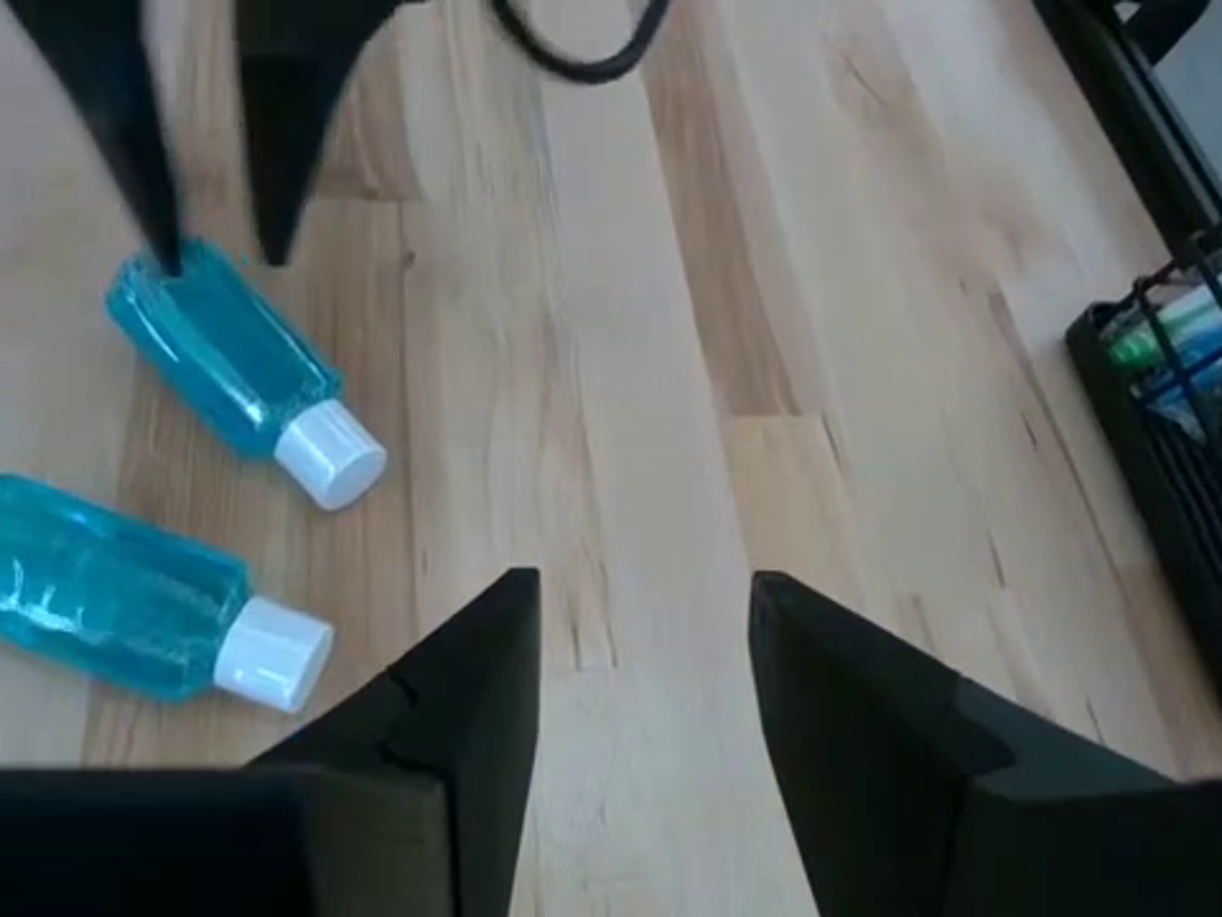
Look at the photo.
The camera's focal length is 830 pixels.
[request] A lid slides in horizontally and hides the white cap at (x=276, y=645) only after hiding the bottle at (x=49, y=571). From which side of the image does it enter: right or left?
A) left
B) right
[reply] A
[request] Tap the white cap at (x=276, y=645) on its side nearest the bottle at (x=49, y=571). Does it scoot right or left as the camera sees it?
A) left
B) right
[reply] B
